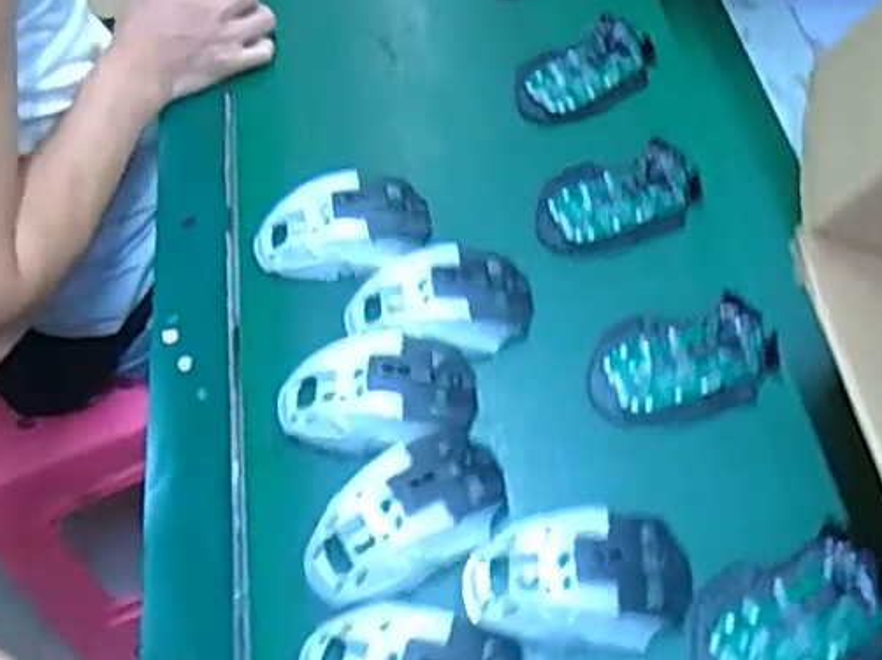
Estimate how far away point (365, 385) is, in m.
0.568
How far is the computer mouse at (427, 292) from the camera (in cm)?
62.1
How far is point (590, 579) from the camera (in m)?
0.503
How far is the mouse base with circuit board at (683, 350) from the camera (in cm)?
60.5
